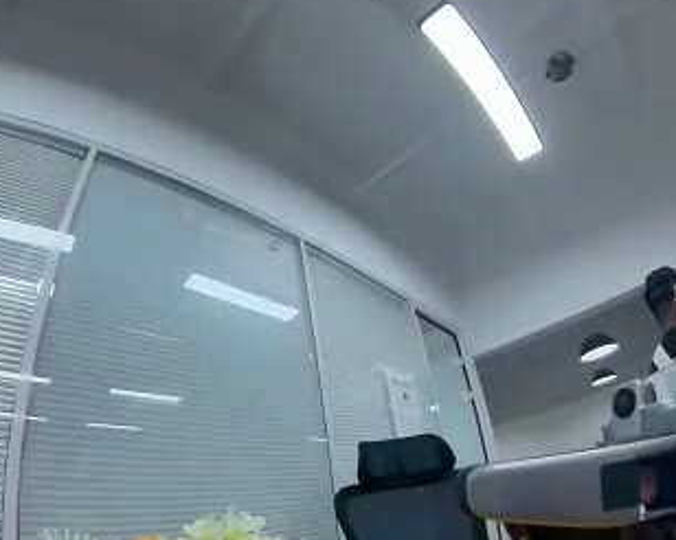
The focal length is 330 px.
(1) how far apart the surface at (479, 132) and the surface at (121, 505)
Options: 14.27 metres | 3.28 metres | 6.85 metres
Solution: 3.28 metres
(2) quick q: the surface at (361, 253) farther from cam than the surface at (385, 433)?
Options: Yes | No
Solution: Yes
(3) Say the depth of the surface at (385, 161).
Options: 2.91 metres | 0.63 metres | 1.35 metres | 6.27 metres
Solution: 2.91 metres
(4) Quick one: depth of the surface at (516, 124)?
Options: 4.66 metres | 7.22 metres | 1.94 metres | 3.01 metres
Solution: 1.94 metres
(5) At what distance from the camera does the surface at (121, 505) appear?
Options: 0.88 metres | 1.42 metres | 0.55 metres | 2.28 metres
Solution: 0.55 metres
